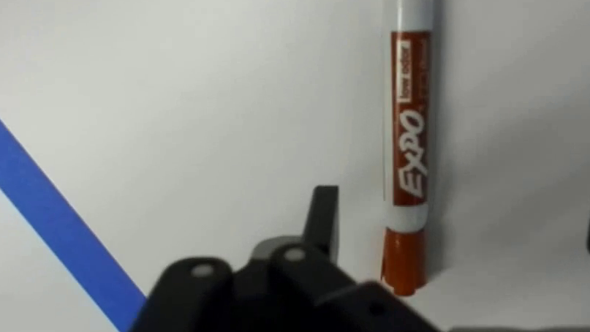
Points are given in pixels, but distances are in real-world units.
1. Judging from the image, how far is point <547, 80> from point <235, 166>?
about 13.0 centimeters
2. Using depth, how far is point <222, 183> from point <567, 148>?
about 14.1 centimeters
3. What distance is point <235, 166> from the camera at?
about 23.2 centimeters
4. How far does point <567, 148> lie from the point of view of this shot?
about 19.4 centimeters
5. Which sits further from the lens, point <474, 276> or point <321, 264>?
point <474, 276>
